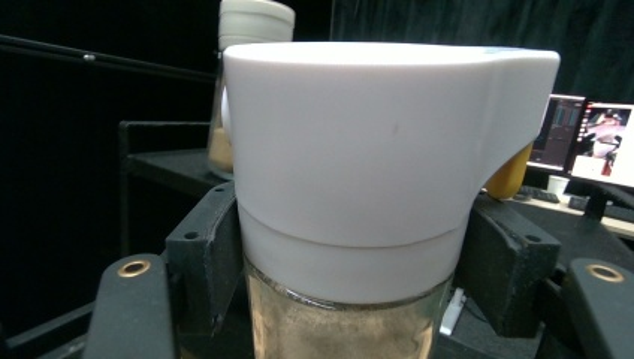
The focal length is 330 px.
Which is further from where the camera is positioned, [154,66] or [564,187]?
[564,187]

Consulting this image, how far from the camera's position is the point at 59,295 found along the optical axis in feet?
3.072

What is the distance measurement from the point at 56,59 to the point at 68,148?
9.19 inches

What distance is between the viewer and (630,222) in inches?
46.77

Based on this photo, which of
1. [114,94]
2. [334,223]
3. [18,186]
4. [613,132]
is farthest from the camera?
[613,132]

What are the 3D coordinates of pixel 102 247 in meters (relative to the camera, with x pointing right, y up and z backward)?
(-0.675, -0.215, -1.017)

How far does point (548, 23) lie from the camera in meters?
1.597

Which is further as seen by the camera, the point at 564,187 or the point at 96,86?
the point at 564,187

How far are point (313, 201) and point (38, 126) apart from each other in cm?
104.9

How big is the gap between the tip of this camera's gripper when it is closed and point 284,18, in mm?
184

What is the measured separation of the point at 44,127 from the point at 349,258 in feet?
3.465

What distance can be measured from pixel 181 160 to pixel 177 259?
0.260 m

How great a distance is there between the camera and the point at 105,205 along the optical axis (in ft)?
3.293

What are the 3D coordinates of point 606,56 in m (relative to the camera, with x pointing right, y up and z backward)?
(1.345, 0.572, -1.500)

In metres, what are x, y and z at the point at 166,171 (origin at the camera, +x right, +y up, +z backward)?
(-0.123, 0.007, -0.267)

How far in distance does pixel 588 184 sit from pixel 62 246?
2.055 meters

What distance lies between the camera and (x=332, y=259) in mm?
67

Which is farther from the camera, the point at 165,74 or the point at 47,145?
the point at 165,74

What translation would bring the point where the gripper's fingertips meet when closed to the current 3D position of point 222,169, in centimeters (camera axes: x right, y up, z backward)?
(-8.5, 1.4, -14.9)

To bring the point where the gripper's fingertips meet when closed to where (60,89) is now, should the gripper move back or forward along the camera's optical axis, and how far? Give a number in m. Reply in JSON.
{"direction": "forward", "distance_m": 0.739}

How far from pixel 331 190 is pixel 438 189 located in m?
0.021

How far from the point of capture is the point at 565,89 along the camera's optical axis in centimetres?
157.6

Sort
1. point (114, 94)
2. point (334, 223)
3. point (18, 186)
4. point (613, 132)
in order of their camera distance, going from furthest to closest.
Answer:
point (613, 132)
point (114, 94)
point (18, 186)
point (334, 223)

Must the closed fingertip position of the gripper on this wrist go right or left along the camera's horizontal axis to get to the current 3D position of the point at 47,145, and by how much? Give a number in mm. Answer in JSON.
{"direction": "left", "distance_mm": 716}

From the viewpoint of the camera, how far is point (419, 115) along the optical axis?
55mm

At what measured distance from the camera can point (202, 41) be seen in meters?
1.208

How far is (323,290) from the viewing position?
70mm
